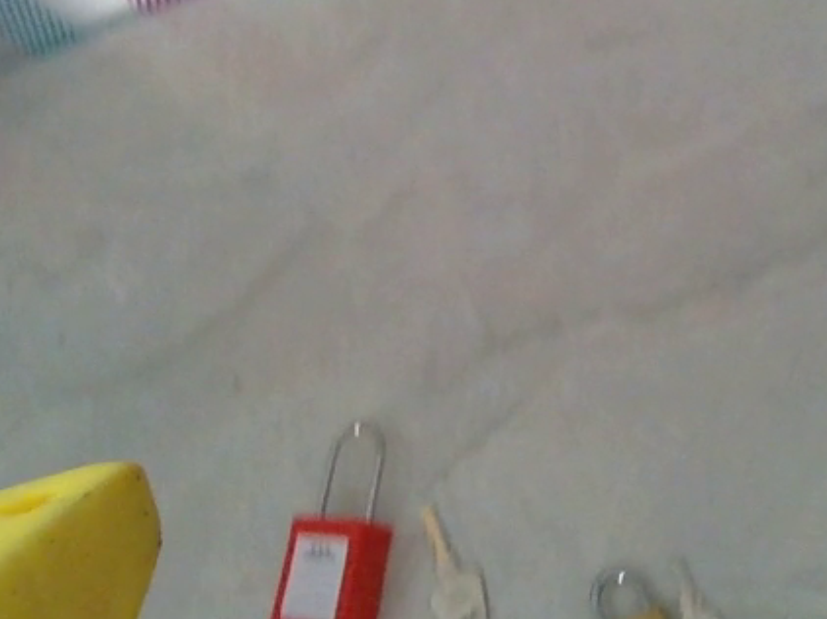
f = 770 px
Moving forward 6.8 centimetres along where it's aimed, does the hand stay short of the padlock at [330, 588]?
yes

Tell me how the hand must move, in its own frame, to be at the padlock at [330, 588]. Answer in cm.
7.7 centimetres left / 19.0 centimetres down / 13.3 centimetres forward

